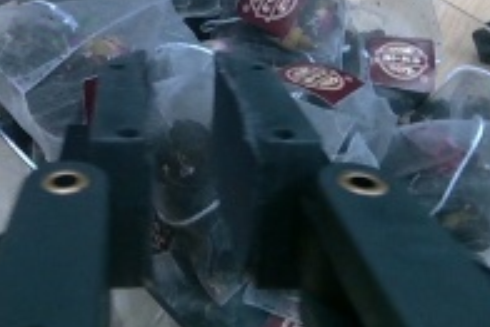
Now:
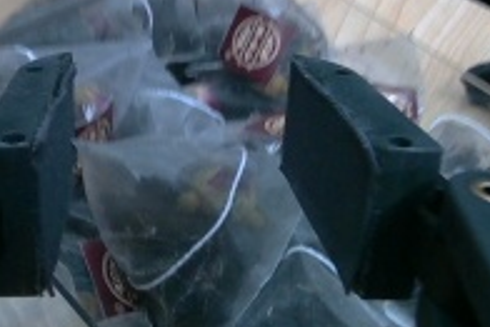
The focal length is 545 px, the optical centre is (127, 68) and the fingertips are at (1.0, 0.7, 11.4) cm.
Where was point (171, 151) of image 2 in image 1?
[198, 98]
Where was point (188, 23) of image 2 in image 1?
out of view
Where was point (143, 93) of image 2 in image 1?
[163, 46]
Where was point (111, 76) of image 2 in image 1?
[132, 28]
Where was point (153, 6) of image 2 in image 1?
out of view
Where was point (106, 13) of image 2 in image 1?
out of view
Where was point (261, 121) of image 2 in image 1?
[281, 70]
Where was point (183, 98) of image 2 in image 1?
[204, 49]
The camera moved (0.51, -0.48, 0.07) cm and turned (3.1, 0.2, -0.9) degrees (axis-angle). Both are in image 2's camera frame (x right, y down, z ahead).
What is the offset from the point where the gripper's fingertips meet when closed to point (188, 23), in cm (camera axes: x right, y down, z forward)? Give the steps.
Same point in image 1: out of view, so can't triangulate
Estimated depth: about 18.8 cm
Right of the camera = (x - centre x) * depth / focal length = (188 - 127) * 18.8 / 545 = 2.1 cm
Down from the camera = (y - centre y) * depth / focal length = (23 - 68) * 18.8 / 545 = -1.6 cm
From the fingertips = (right, down, depth) - fingertips = (2.1, -1.6, 18.8) - (1.0, 0.7, 11.4) = (1.1, -2.3, 7.4) cm
Between the fingers? no
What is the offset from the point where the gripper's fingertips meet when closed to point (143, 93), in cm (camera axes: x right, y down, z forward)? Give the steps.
Same point in image 1: (163, 46)
Lens distortion: small
With the camera's turn undone = (163, 46) rotated by (-3.1, -0.2, 0.9) degrees = (161, 76)
Disparity in x = 161 - 143 = 18 px
Pixels from centre = 161 - 127 = 34 px
Depth = (focal length * move right - pixels from centre * move ahead) / disparity = (545 * 0.51 - 34 * 0.07) / 18 = (277.95 - 2.38) / 18 = 275.57 / 18 = 15.3 cm
Right of the camera = (x - centre x) * depth / focal length = (143 - 127) * 15.3 / 545 = 0.4 cm
Down from the camera = (y - centre y) * depth / focal length = (93 - 68) * 15.3 / 545 = 0.7 cm
From the fingertips = (right, down, depth) - fingertips = (0.4, 0.7, 15.3) - (1.0, 0.7, 11.4) = (-0.6, 0.0, 3.9) cm
Between the fingers? no
